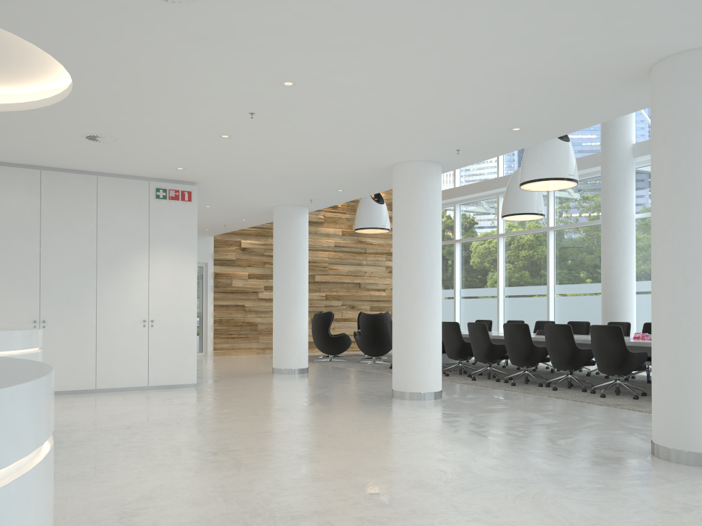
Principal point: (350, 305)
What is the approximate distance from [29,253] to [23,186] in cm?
89

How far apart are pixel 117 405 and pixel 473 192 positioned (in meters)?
11.5

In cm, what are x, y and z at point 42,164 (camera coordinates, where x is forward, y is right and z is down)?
(812, -412, -188)

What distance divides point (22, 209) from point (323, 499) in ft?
21.5

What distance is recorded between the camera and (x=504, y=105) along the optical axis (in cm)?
578

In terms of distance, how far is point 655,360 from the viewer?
4795 mm

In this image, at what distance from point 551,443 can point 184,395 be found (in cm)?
499

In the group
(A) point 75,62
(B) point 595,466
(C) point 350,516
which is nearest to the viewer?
(C) point 350,516

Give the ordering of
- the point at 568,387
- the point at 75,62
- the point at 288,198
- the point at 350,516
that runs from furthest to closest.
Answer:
the point at 288,198, the point at 568,387, the point at 75,62, the point at 350,516

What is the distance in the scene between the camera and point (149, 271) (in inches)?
349

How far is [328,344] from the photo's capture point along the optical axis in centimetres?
1367

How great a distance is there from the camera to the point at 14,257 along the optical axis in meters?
8.02

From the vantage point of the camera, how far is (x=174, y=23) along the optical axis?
4.14 m

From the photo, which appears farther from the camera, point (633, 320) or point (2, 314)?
point (633, 320)

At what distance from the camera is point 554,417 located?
6.57 meters

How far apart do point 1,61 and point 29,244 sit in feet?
11.0

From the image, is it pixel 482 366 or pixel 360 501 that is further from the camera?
pixel 482 366

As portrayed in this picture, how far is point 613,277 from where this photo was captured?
40.6 feet

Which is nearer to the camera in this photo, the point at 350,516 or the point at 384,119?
the point at 350,516

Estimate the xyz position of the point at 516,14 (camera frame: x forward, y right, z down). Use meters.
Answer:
(4.00, 1.09, -1.92)

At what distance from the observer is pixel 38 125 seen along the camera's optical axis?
21.1 feet

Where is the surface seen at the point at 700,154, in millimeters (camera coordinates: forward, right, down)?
(4495, 2588, -1115)

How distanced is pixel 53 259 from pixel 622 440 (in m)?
7.28
